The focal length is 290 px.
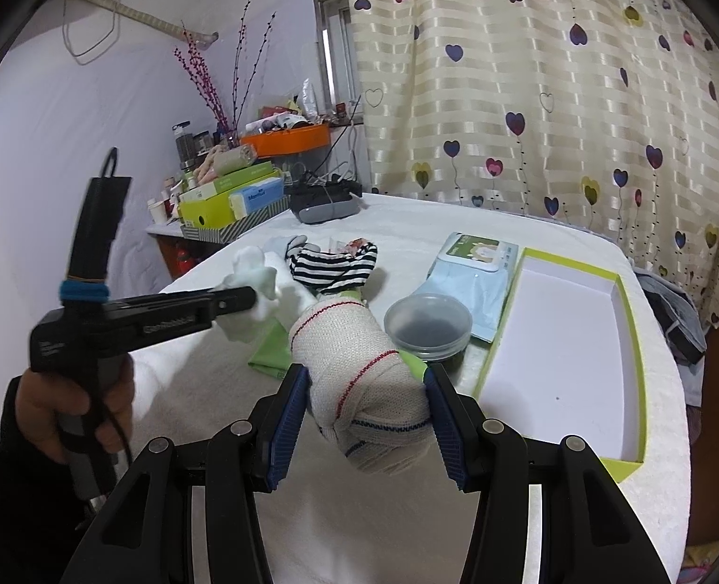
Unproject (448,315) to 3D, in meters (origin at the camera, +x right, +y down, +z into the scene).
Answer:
(0.071, 0.019, 0.224)

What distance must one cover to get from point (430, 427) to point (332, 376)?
43mm

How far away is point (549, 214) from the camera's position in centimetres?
60.7

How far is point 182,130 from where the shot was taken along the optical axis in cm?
92.1

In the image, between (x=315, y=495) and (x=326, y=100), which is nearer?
(x=315, y=495)

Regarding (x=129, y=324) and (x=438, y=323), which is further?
(x=438, y=323)

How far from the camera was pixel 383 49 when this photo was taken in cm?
54.3

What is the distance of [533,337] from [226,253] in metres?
0.536

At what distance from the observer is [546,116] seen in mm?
483

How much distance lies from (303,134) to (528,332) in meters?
0.827

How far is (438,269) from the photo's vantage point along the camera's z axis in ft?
0.884

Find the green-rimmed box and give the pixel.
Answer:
(633,339)

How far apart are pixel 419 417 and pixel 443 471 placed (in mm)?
114

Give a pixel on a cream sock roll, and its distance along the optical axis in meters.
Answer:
(360, 372), 0.109 meters

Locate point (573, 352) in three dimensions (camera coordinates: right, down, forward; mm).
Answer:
(219, 60, 232)

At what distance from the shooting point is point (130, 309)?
123 mm

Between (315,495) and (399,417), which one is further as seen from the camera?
(315,495)

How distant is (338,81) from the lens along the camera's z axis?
2.727 feet

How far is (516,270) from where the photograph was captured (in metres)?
0.337
